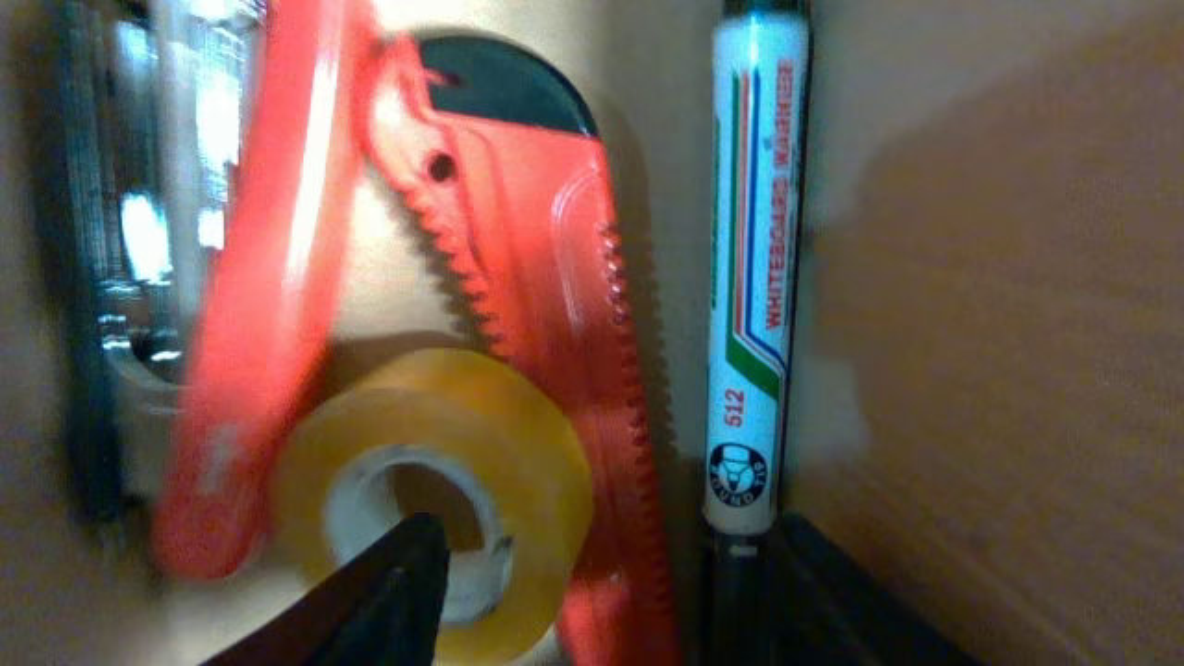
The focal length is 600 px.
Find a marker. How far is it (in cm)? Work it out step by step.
Pixel: (763, 34)
Edges: (711, 331), (791, 332)
Apparent span = √((791 − 711)² + (332 − 331)²) = 80 px
Physical span ≈ 1.4 cm
Depth = focal length × physical span / apparent span = 600 × 1.4 / 80 = 10.5 cm
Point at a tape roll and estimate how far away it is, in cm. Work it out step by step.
Pixel: (446, 415)
Edges: (314, 413), (568, 575)
Apparent span = √((568 − 314)² + (575 − 413)²) = 301 px
Physical span ≈ 4.9 cm
Depth = focal length × physical span / apparent span = 600 × 4.9 / 301 = 9.8 cm
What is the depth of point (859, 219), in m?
0.093
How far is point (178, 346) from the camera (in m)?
0.104
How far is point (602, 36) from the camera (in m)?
0.107
